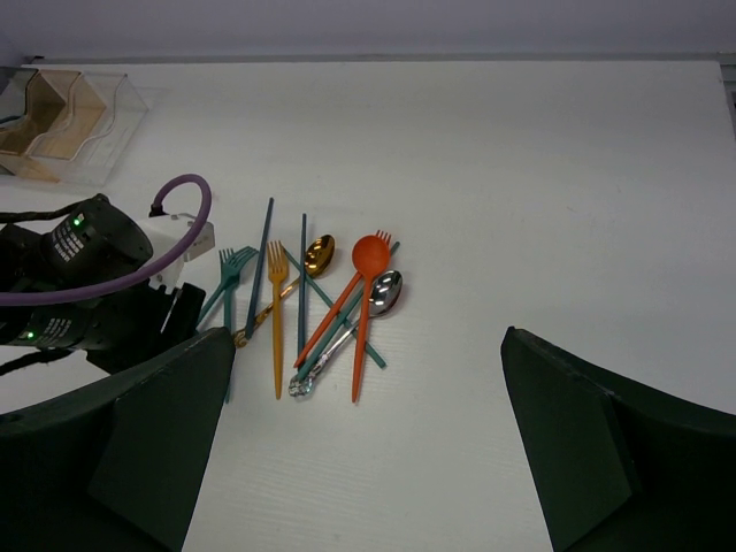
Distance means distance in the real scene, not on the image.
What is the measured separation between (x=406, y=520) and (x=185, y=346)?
0.341m

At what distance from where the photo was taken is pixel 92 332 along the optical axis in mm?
335

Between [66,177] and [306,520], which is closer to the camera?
[306,520]

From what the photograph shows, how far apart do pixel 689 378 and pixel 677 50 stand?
440mm

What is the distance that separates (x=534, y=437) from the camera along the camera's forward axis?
0.387ft

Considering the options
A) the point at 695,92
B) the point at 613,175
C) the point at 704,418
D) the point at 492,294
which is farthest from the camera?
the point at 695,92

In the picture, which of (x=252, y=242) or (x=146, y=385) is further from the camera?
(x=252, y=242)

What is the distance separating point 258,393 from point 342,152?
1.045ft

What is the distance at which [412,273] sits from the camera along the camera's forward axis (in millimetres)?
495

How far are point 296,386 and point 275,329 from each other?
2.75 inches

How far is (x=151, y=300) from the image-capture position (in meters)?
0.381

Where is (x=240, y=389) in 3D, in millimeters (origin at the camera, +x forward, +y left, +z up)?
(466, 127, -119)

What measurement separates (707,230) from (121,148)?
754mm

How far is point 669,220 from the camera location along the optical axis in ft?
1.562

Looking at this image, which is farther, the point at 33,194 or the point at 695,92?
the point at 33,194

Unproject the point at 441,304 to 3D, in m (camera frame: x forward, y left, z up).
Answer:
(0.474, -0.080, -0.031)

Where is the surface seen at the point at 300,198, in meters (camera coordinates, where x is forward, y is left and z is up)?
(0.566, 0.079, 0.095)

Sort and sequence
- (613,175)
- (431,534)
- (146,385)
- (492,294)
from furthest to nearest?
(613,175) > (492,294) > (431,534) > (146,385)

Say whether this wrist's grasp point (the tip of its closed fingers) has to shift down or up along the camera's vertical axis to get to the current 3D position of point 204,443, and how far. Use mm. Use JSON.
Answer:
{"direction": "down", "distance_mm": 26}

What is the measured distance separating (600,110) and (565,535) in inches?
22.83

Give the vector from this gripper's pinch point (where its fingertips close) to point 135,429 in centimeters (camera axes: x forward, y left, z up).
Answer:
(-5.9, 4.6, -1.0)

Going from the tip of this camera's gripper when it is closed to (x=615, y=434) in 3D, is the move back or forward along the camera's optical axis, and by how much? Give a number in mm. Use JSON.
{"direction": "back", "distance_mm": 71}

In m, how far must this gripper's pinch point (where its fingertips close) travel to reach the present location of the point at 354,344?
0.324

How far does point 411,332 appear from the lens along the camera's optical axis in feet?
1.527

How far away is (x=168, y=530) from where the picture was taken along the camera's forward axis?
4.08 inches

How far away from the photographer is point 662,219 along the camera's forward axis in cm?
47.8

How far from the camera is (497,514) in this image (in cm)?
38.1
